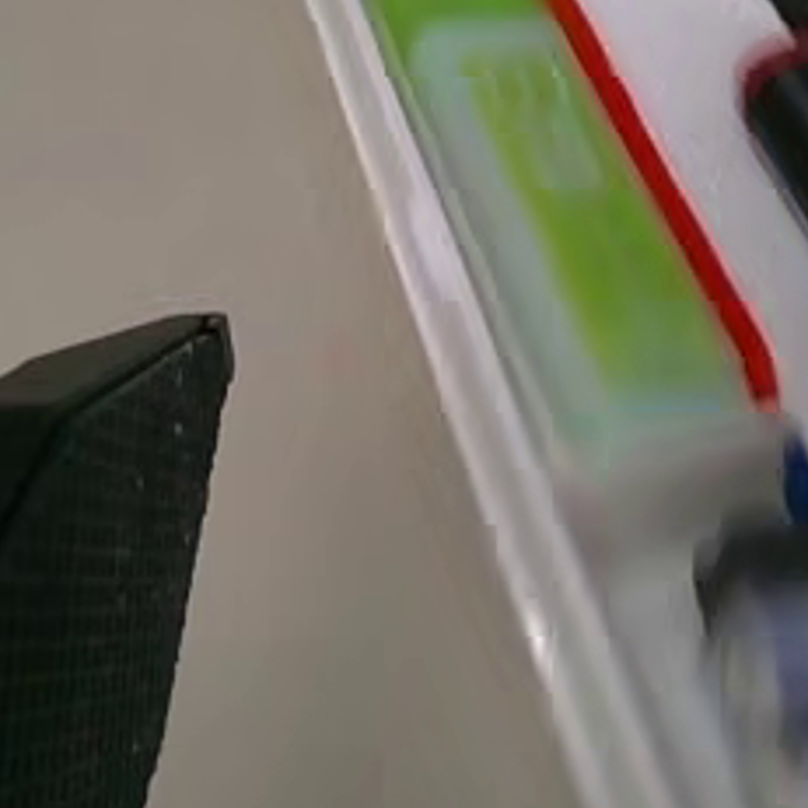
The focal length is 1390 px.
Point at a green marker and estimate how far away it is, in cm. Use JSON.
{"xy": [603, 316], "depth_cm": 19.2}
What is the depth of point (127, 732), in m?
0.080
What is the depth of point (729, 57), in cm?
27.0
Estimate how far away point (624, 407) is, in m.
0.186
